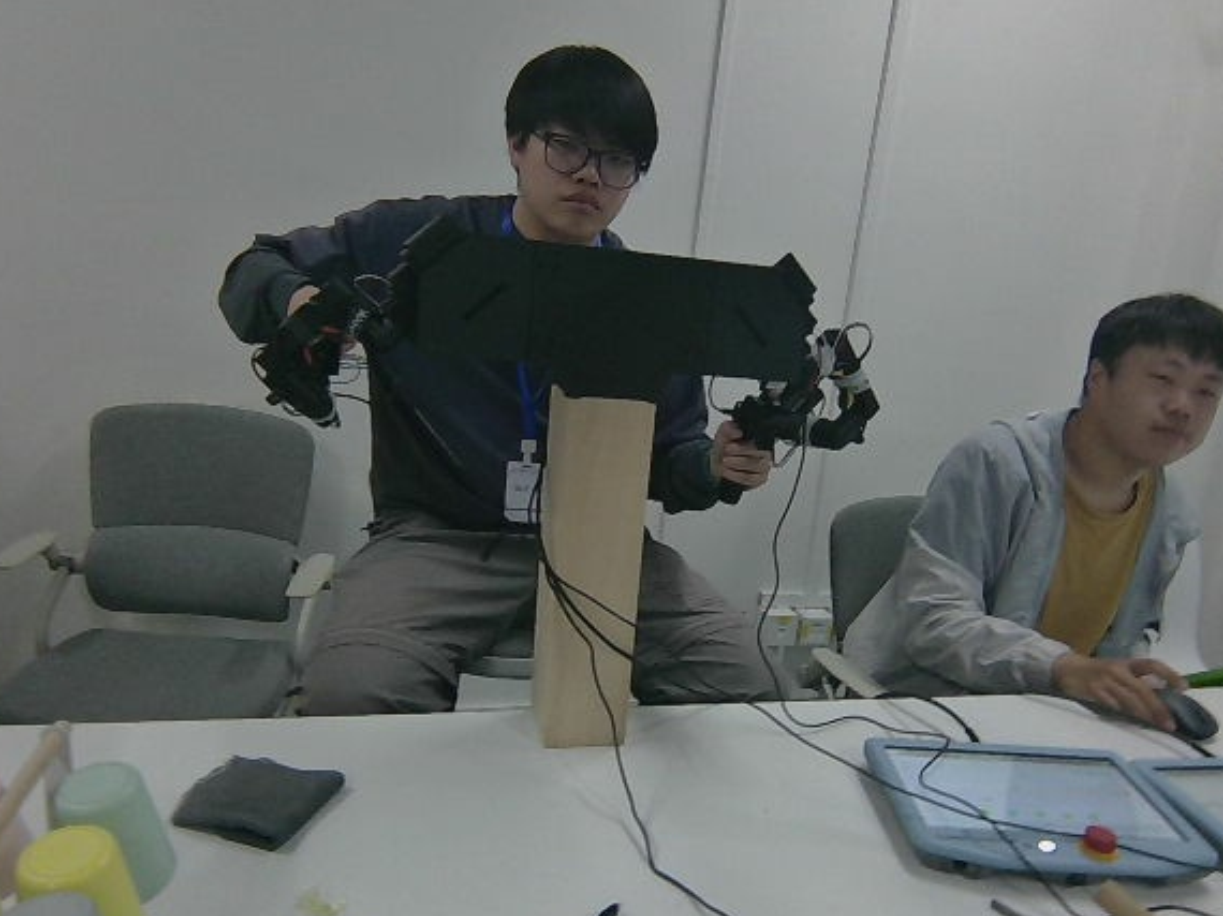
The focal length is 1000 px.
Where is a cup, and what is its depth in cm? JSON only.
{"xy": [108, 796], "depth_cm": 67.4}
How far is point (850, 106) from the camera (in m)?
2.388
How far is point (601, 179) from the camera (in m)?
1.187
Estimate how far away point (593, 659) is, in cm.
109.8
